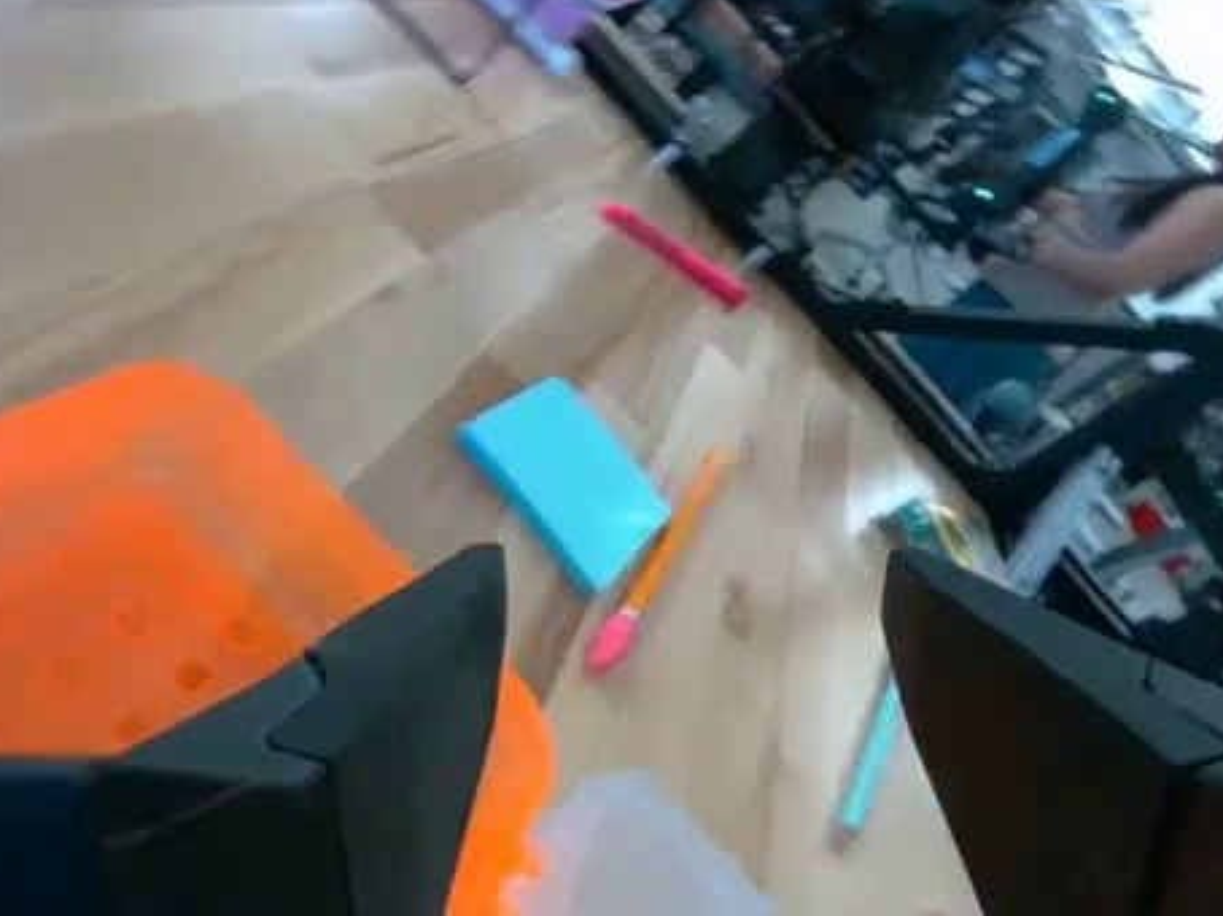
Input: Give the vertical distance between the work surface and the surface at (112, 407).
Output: Its height is 25 millimetres.
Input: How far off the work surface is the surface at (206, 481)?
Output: It's 16 millimetres up.
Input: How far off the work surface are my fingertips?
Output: The tips are 136 millimetres up.
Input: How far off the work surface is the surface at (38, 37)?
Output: It's 0 millimetres up.
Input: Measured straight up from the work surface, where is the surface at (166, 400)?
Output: Its height is 29 millimetres.
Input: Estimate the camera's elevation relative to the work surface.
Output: It's 192 millimetres up.
